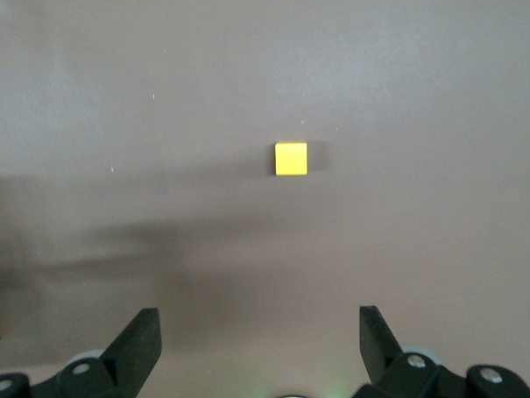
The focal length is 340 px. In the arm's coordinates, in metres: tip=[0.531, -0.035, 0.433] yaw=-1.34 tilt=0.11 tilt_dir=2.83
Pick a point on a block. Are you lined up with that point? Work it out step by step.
Block: at (291, 159)
Where the gripper would land: (287, 171)
Gap right in the image ≈ 0.007 m
Gap up in the image ≈ 0.026 m
Image right, in the arm's axes = (cos(yaw), sin(yaw)) = (cos(-1.34), sin(-1.34)) = (0.229, -0.973)
Image up, in the arm's axes = (-sin(yaw), cos(yaw)) = (0.973, 0.229)
Move = gap right × image right + gap up × image up = 0.007 × (0.229, -0.973) + 0.026 × (0.973, 0.229) = (0.027, -0.001) m
Goal = tip + move = (0.531, -0.035) + (0.027, -0.001) = (0.558, -0.036) m
Distance to move = √(0.027² + (-0.001)²) = 0.027 m
Lined up (within 0.02 m)? 0.027 ≥ 0.02, so no
